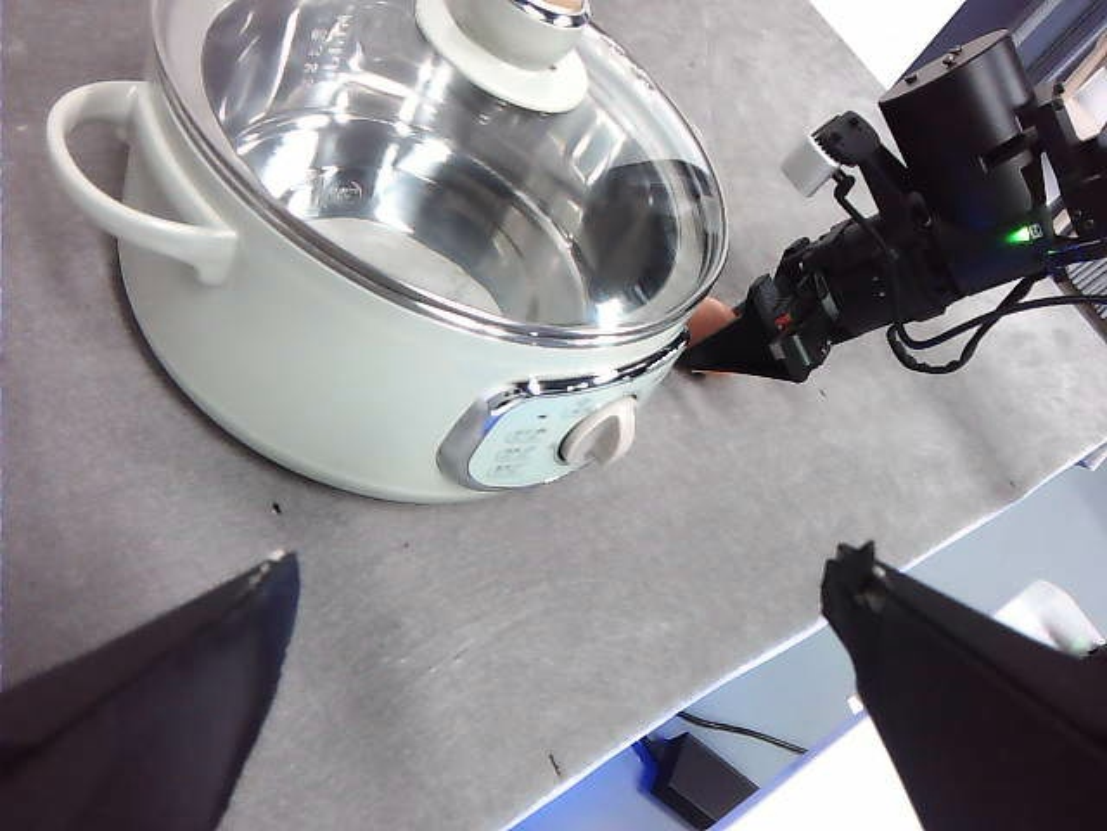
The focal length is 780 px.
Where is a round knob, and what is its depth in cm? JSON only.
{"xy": [601, 440], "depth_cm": 32.5}
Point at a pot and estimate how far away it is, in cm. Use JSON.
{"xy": [421, 232], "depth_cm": 43.4}
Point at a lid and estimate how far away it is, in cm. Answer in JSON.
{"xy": [521, 220], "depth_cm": 42.5}
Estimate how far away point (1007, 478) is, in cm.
62.5
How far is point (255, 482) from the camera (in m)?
0.337
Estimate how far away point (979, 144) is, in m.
0.354
